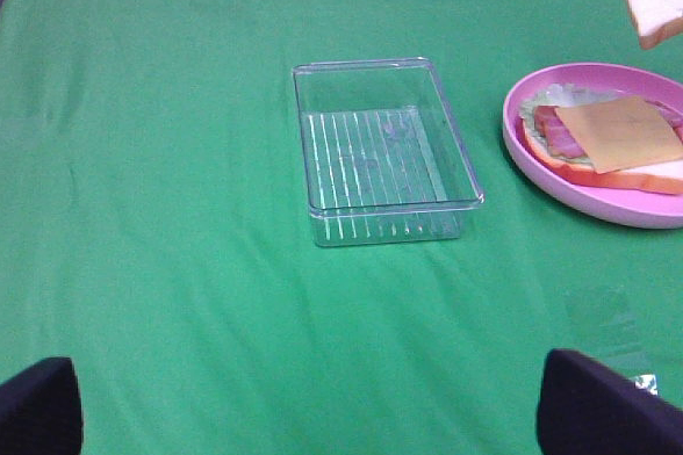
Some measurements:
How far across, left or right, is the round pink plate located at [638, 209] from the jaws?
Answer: 26.2 cm to the right, roughly.
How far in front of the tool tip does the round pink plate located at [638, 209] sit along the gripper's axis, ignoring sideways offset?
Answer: The round pink plate located at [638, 209]: 32.6 cm.
